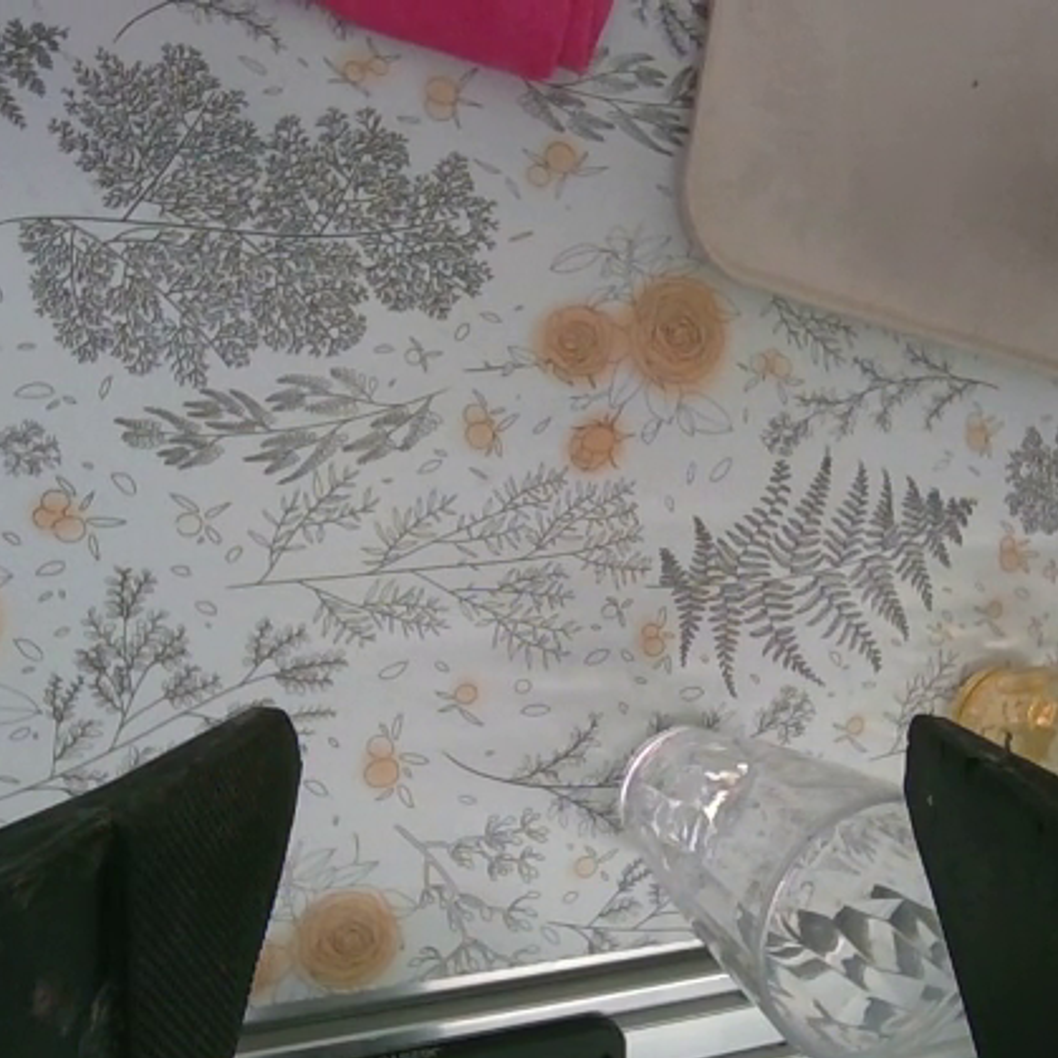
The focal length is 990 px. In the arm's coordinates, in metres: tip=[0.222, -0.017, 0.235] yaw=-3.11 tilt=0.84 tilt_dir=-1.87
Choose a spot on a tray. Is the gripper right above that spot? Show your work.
Tray: pixel (955, 170)
Spot straight below the gripper: (391, 605)
Error right in the picture ≈ 0.242 m
Error up in the picture ≈ 0.180 m
Picture right, in the arm's axes = (cos(yaw), sin(yaw)) = (cos(-3.11), sin(-3.11)) = (-1.000, -0.032)
Picture up, in the arm's axes = (-sin(yaw), cos(yaw)) = (0.032, -1.000)
Move = error right × picture right + error up × picture up = 0.242 × (-1.000, -0.032) + 0.180 × (0.032, -1.000) = (-0.236, -0.188) m
New position = tip + move = (0.222, -0.017) + (-0.236, -0.188) = (-0.014, -0.205) m
Distance to move = √((-0.236)² + (-0.188)²) = 0.302 m
Lined up (within 0.02 m)? 0.302 ≥ 0.02, so no
